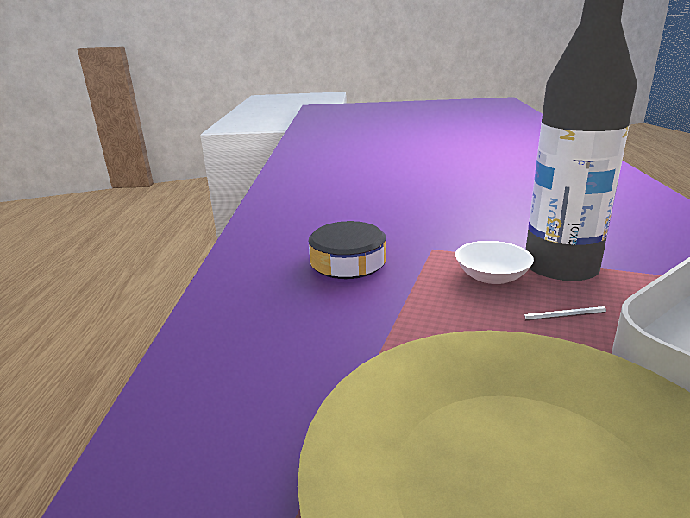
[request] The bowl at (493,261) — depth? Answer in centimeters. Round it. Format: JSON
[reply] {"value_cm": 55}
[request] The can at (348,249) — depth? Answer in centimeters. Round it. Format: JSON
[reply] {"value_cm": 53}
[request] The point at (488,142) — depth? Answer in centimeters. Round it. Format: JSON
[reply] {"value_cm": 105}
